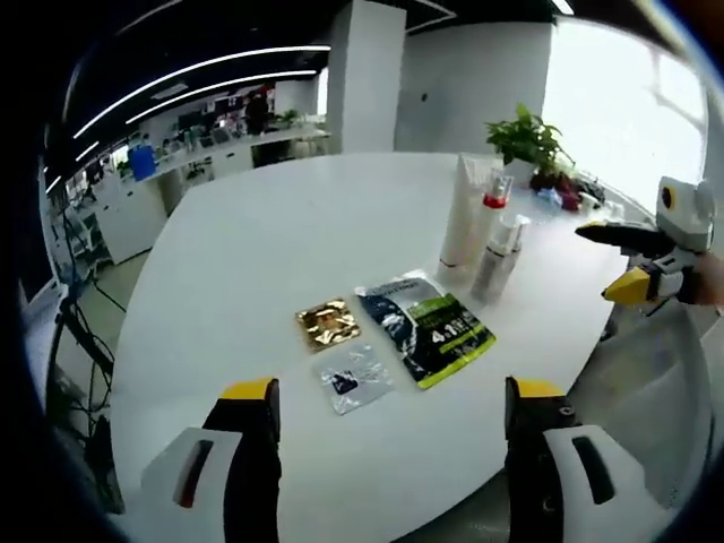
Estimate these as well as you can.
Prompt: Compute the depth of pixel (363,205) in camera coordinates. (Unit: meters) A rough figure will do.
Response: 0.55 meters

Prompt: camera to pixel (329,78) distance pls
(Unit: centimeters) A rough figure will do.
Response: 206 centimeters

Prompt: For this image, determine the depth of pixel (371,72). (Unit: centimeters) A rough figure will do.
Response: 192 centimeters

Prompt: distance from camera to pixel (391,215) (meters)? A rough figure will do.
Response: 0.51 meters

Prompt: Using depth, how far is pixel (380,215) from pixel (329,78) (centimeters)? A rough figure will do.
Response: 282 centimeters

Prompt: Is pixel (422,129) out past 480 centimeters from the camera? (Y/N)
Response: N

